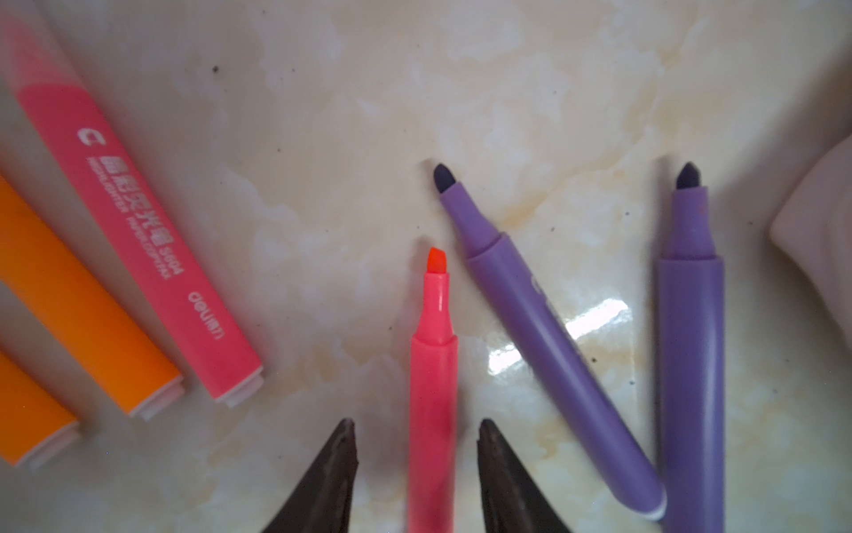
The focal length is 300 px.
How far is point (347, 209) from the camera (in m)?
0.096
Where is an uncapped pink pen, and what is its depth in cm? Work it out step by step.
Location: (433, 369)
Endpoints: (410, 389), (457, 391)
Size in the image = √((457 - 410)² + (391 - 389)²) = 47 px
Physical size ≈ 1.5 cm
Depth = focal length × physical size / size in the image = 300 × 1.5 / 47 = 9.6 cm
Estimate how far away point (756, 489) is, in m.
0.107
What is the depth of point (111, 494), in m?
0.108
